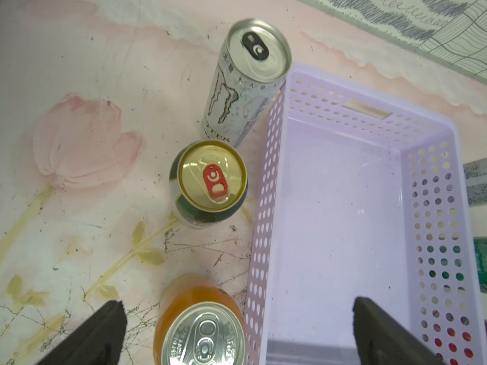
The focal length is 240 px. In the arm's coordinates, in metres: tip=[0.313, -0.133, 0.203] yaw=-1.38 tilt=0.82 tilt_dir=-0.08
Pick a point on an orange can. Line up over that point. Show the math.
Orange can: pixel (198, 342)
Spot straight below the gripper: (207, 289)
Error right in the picture ≈ -0.005 m
Error up in the picture ≈ -0.028 m
Picture right, in the arm's axes = (cos(yaw), sin(yaw)) = (cos(-1.38), sin(-1.38)) = (0.190, -0.982)
Picture up, in the arm's axes = (-sin(yaw), cos(yaw)) = (0.982, 0.190)
Move = error right × picture right + error up × picture up = -0.005 × (0.190, -0.982) + (-0.028) × (0.982, 0.190) = (-0.028, 0.000) m
Goal = tip + move = (0.313, -0.133) + (-0.028, 0.000) = (0.285, -0.133) m
Distance to move = √((-0.028)² + 0.000²) = 0.028 m
Lined up before moving (within 0.02 m)? 0.028 ≥ 0.02, so no
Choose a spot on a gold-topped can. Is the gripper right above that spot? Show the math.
Gold-topped can: pixel (208, 173)
Spot straight below the gripper: (207, 289)
Error right in the picture ≈ -0.003 m
Error up in the picture ≈ 0.078 m
Picture right, in the arm's axes = (cos(yaw), sin(yaw)) = (cos(-1.38), sin(-1.38)) = (0.190, -0.982)
Picture up, in the arm's axes = (-sin(yaw), cos(yaw)) = (0.982, 0.190)
Move = error right × picture right + error up × picture up = -0.003 × (0.190, -0.982) + 0.078 × (0.982, 0.190) = (0.076, 0.018) m
Goal = tip + move = (0.313, -0.133) + (0.076, 0.018) = (0.389, -0.115) m
Distance to move = √(0.076² + 0.018²) = 0.078 m
Lined up (within 0.02 m)? 0.078 ≥ 0.02, so no
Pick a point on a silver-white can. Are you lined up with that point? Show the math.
Silver-white can: pixel (255, 60)
Spot straight below the gripper: (207, 289)
Error right in the picture ≈ 0.025 m
Error up in the picture ≈ 0.156 m
Picture right, in the arm's axes = (cos(yaw), sin(yaw)) = (cos(-1.38), sin(-1.38)) = (0.190, -0.982)
Picture up, in the arm's axes = (-sin(yaw), cos(yaw)) = (0.982, 0.190)
Move = error right × picture right + error up × picture up = 0.025 × (0.190, -0.982) + 0.156 × (0.982, 0.190) = (0.158, 0.005) m
Goal = tip + move = (0.313, -0.133) + (0.158, 0.005) = (0.471, -0.128) m
Distance to move = √(0.158² + 0.005²) = 0.158 m
Lined up (within 0.02 m)? 0.158 ≥ 0.02, so no
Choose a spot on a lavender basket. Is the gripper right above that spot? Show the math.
Lavender basket: pixel (362, 221)
Spot straight below the gripper: (207, 289)
Error right in the picture ≈ 0.237 m
Error up in the picture ≈ 0.066 m
Picture right, in the arm's axes = (cos(yaw), sin(yaw)) = (cos(-1.38), sin(-1.38)) = (0.190, -0.982)
Picture up, in the arm's axes = (-sin(yaw), cos(yaw)) = (0.982, 0.190)
Move = error right × picture right + error up × picture up = 0.237 × (0.190, -0.982) + 0.066 × (0.982, 0.190) = (0.110, -0.220) m
Goal = tip + move = (0.313, -0.133) + (0.110, -0.220) = (0.423, -0.353) m
Distance to move = √(0.110² + (-0.220)²) = 0.246 m
Lined up (within 0.02 m)? 0.246 ≥ 0.02, so no
